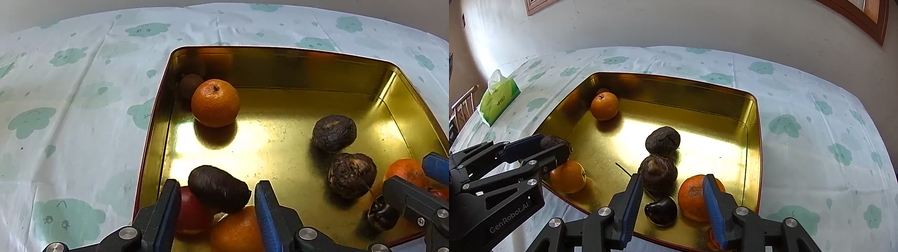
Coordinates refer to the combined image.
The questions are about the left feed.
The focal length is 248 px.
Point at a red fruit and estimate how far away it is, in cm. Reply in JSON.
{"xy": [192, 213], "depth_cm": 13.5}
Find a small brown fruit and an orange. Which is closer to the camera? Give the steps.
Small brown fruit: at (189, 85), depth ≈ 22.3 cm
Orange: at (237, 234), depth ≈ 12.4 cm
Comparison: 12.4 < 22.3
Answer: orange
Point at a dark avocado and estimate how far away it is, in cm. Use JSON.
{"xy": [219, 189], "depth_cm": 12.1}
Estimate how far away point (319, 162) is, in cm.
19.1
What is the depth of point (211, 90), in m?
0.199
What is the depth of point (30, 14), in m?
0.475
